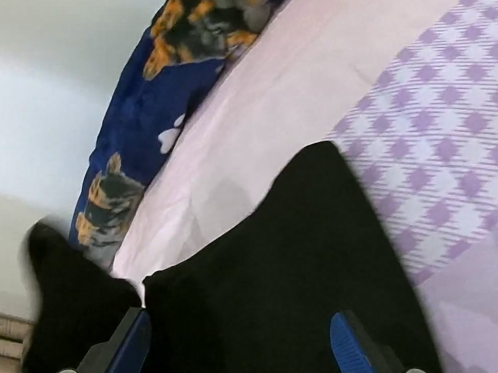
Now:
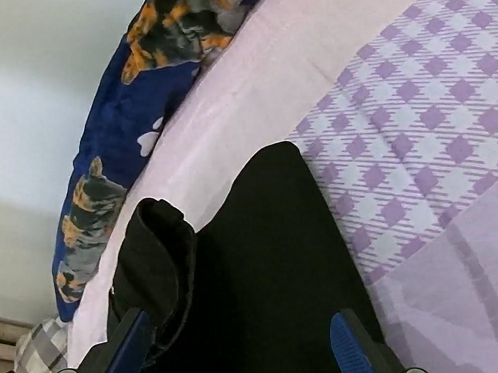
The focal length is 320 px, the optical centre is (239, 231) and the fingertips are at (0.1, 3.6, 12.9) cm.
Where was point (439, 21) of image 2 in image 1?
[477, 29]
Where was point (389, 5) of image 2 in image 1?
[426, 10]
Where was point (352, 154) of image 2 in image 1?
[395, 155]
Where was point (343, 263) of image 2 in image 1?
[385, 264]
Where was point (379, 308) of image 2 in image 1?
[426, 309]
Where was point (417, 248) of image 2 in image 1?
[463, 250]
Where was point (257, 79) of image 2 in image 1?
[287, 78]
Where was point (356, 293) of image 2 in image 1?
[397, 295]
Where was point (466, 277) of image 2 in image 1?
out of view
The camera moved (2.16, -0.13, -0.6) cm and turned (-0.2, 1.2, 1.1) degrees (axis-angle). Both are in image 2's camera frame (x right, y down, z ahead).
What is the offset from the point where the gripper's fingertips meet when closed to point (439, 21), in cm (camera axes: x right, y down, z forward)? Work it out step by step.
Match in image 1: (477, 29)
Lens distortion: too large to triangulate
Depth by eye ≈ 13.8 cm
Right of the camera ≈ 12.6 cm
Down from the camera ≈ -13.2 cm
Offset = (right, down, depth) - fingertips = (12.6, -13.2, 13.8) - (0.1, 3.6, 12.9) = (12.5, -16.8, 0.9) cm
Between the fingers? no
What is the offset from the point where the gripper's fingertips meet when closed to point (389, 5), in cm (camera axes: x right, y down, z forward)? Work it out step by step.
Match in image 1: (426, 10)
Lens distortion: too large to triangulate
Depth by eye ≈ 17.3 cm
Right of the camera ≈ 11.1 cm
Down from the camera ≈ -16.8 cm
Offset = (right, down, depth) - fingertips = (11.1, -16.8, 17.3) - (0.1, 3.6, 12.9) = (11.0, -20.4, 4.4) cm
Between the fingers? no
